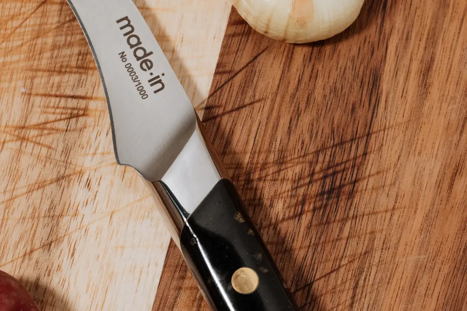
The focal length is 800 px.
Prompt: What's the depth of the knife bolster in this frame?
a: 532 millimetres b: 249 millimetres
Response: b

Prompt: How far is the spot at (40, 146) from me, looking through this camera?
a: 270 millimetres b: 516 millimetres
Response: a

Prompt: How far away from the viewer does the spot at (1, 294) sit?
a: 244 millimetres b: 159 millimetres
Response: a

